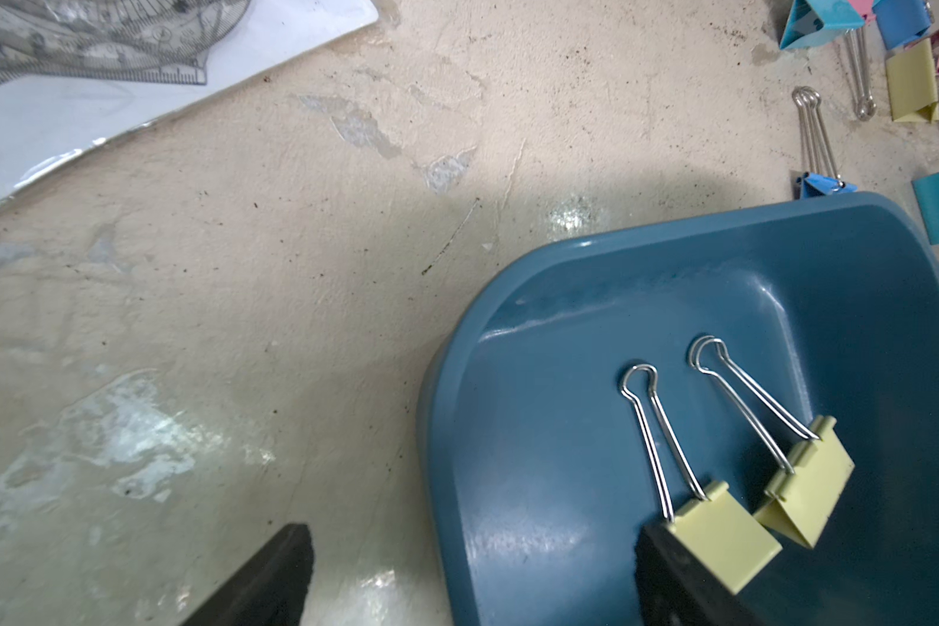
I need to line up with the box seen at (543, 405). How far sideways in cm? Tell me briefly.

Maybe 2.4 centimeters to the right.

Along the direction of approach, how far does the box seen at (543, 405) lie ahead of the tips in cm? Tell me briefly.

6.7 centimeters in the pointing direction.

